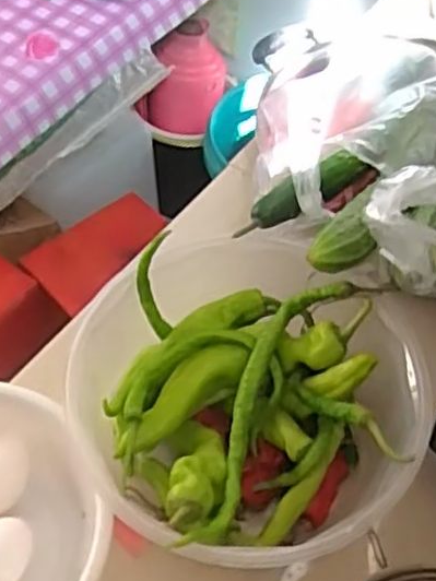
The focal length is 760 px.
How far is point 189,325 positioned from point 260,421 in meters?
0.085

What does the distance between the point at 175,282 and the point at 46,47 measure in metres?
0.699

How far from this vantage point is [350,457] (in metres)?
0.565

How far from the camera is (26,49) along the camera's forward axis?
1.121 metres

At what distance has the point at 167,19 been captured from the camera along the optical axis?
4.008 feet

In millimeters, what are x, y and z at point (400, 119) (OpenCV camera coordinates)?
(140, -132, 568)

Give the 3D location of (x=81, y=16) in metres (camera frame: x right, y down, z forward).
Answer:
(-0.216, -0.435, 1.181)

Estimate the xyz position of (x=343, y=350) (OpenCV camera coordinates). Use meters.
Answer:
(0.089, 0.041, 0.540)

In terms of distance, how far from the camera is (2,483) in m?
0.528

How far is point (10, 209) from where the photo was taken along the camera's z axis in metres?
1.249

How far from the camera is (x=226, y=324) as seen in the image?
1.819ft

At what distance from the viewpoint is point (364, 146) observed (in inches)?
21.55

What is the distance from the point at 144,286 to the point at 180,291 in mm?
45

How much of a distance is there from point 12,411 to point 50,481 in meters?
0.055

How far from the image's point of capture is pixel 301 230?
581mm

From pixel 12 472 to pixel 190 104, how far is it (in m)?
1.053

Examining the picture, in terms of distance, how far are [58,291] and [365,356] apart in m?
0.750

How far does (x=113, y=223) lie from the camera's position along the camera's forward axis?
1.223 m
